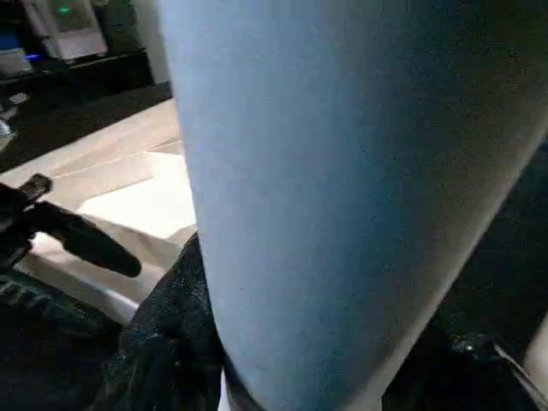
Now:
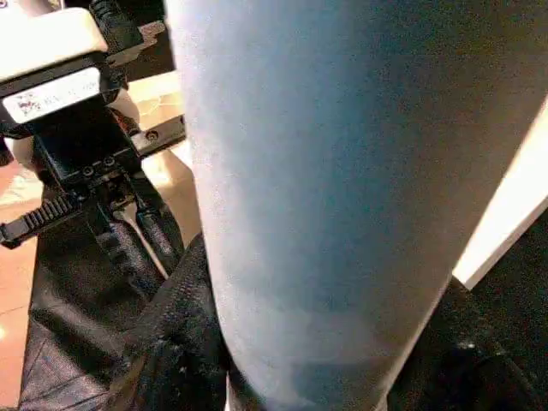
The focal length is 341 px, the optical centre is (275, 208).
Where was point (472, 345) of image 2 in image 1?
on the gripper
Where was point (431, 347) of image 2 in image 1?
on the gripper
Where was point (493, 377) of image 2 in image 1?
on the gripper
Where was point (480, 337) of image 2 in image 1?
on the gripper
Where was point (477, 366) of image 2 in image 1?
on the gripper
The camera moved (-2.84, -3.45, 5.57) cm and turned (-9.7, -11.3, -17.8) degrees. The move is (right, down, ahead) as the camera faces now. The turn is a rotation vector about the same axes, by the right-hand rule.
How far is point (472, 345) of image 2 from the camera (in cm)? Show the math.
Same point in image 1: it moves with the camera, so can't triangulate
Depth by eye ≈ 7.1 cm
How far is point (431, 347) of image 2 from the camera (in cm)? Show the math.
Same point in image 1: it moves with the camera, so can't triangulate
Depth by eye ≈ 7.6 cm
